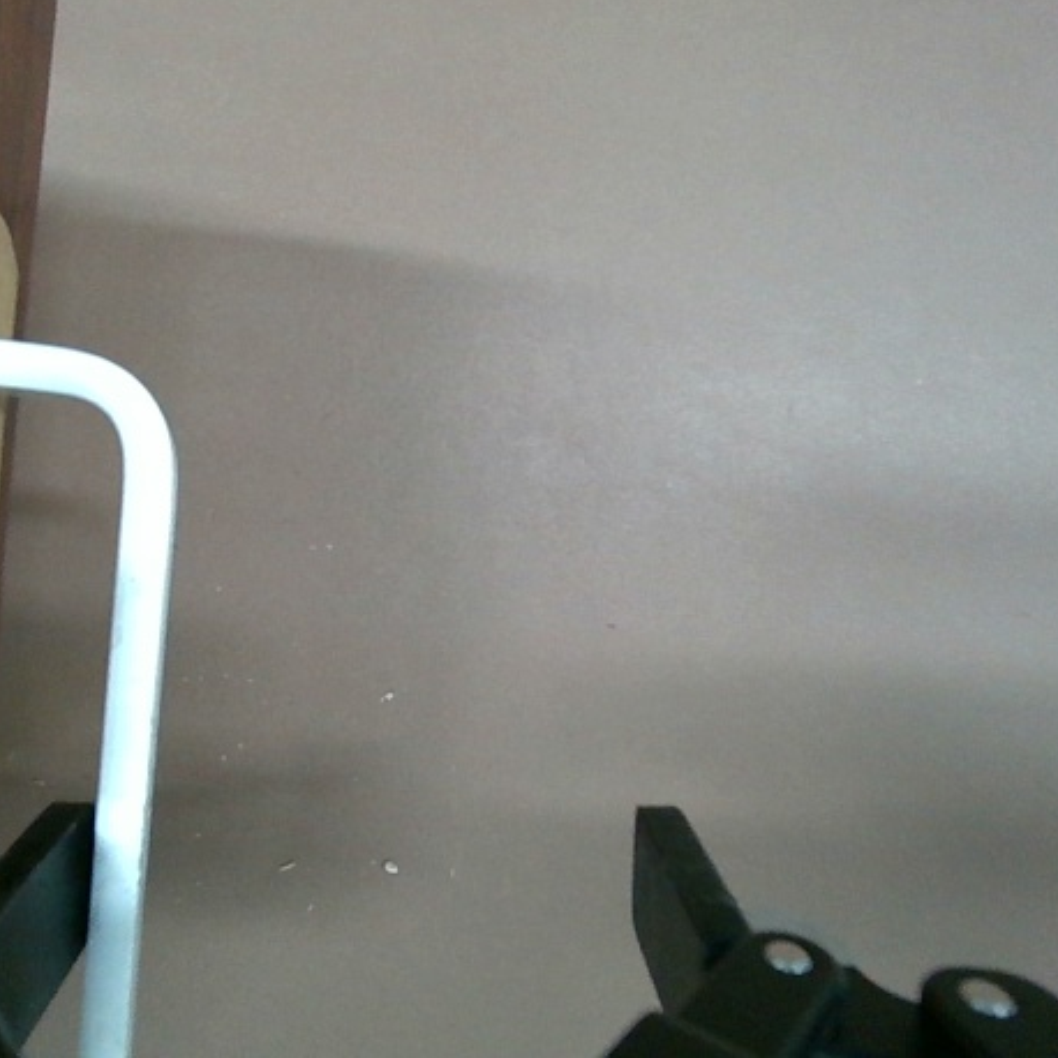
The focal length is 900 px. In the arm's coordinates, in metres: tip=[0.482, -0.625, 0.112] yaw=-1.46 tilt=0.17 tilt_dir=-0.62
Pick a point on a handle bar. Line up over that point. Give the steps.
Handle bar: at (132, 689)
Going straight down, the gripper lands at: (351, 725)
Gap right in the image ≈ -0.036 m
Gap up in the image ≈ 0.035 m
Image right, in the arm's axes = (cos(yaw), sin(yaw)) = (cos(-1.46), sin(-1.46)) = (0.111, -0.994)
Image up, in the arm's axes = (-sin(yaw), cos(yaw)) = (0.994, 0.111)
Move = gap right * image right + gap up * image up = -0.036 * (0.111, -0.994) + 0.035 * (0.994, 0.111) = (0.031, 0.040) m
New position = tip + move = (0.482, -0.625) + (0.031, 0.040) = (0.513, -0.585) m
Length of the move = sqrt(0.031^2 + 0.040^2) = 0.051 m
Already lined up (within 0.02 m)? 0.051 >= 0.02, so no
